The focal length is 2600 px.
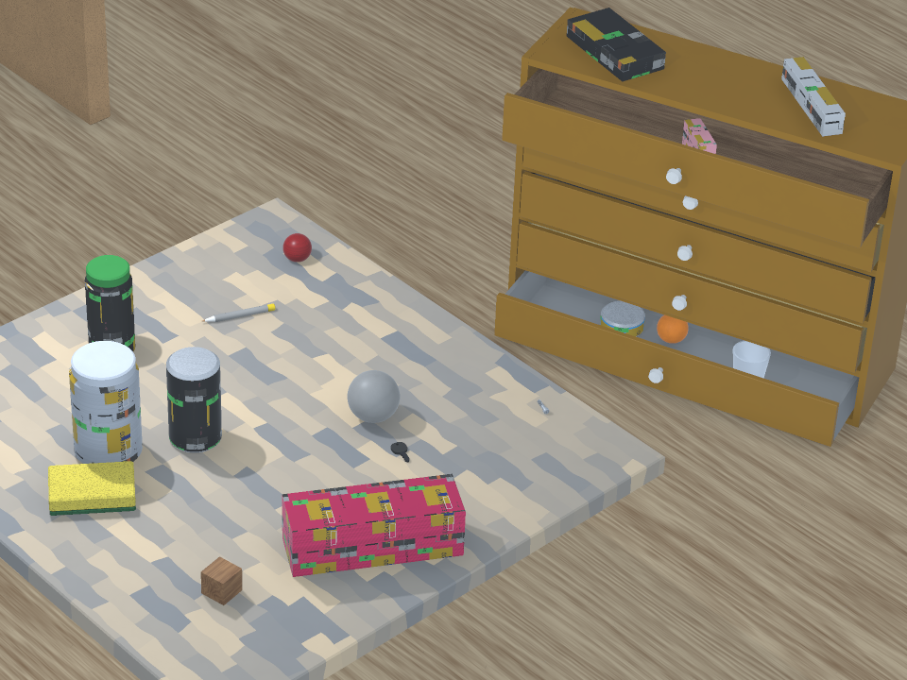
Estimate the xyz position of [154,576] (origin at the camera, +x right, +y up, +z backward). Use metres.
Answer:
(-0.351, -0.278, -3.048)

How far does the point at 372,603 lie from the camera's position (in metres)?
3.024

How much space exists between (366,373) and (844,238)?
1.432 metres

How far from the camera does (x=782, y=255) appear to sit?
4.654 metres

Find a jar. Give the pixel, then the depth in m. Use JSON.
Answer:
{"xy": [105, 403], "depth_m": 3.129}

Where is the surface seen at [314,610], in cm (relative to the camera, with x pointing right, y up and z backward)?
(-16.2, -31.4, -301.1)

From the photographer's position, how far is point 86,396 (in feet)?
10.257

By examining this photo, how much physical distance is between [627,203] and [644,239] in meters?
0.074

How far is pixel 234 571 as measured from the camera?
3.009m

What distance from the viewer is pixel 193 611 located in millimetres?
3003

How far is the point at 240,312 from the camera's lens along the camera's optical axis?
345.4cm

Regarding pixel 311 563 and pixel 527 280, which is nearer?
pixel 311 563

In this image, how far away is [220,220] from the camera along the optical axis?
526.4cm

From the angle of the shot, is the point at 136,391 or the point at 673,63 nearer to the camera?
the point at 136,391

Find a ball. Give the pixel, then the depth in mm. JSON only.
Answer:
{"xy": [373, 396], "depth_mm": 3247}

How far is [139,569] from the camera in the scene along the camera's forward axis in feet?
10.027

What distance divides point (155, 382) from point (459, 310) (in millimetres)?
1755

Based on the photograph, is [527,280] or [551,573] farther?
[527,280]

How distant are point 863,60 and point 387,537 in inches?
122.17
